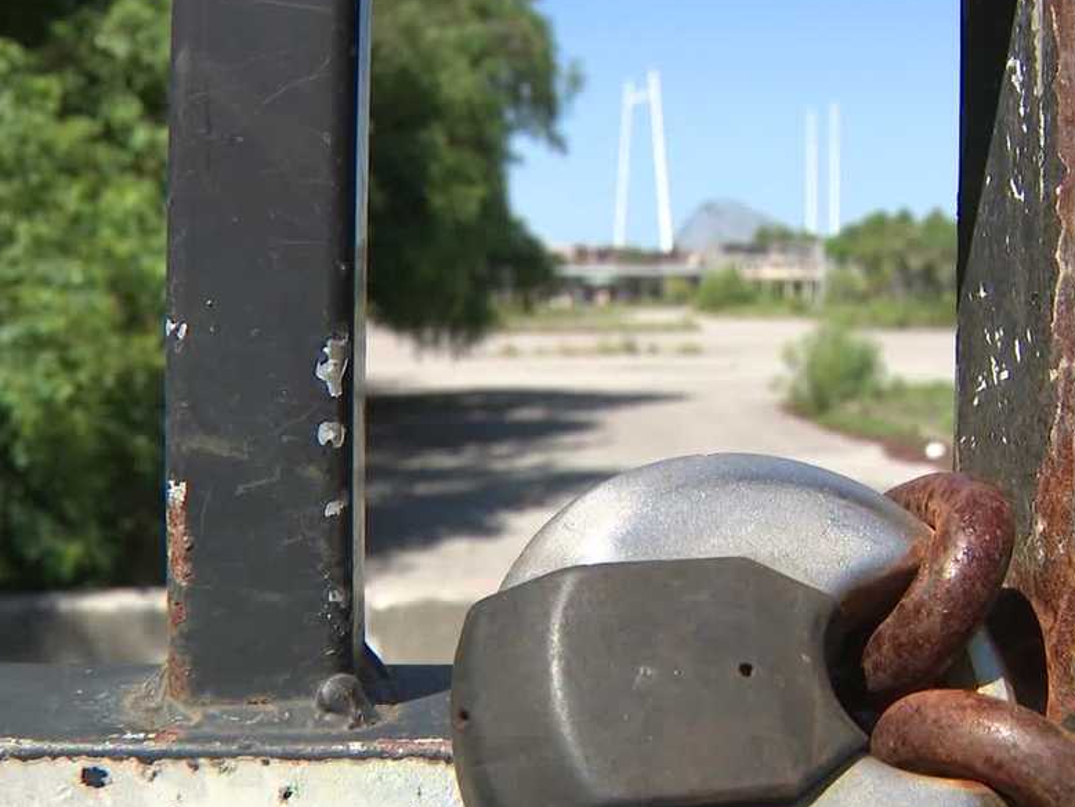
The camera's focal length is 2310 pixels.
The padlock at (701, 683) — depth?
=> Approximately 29.0 centimeters
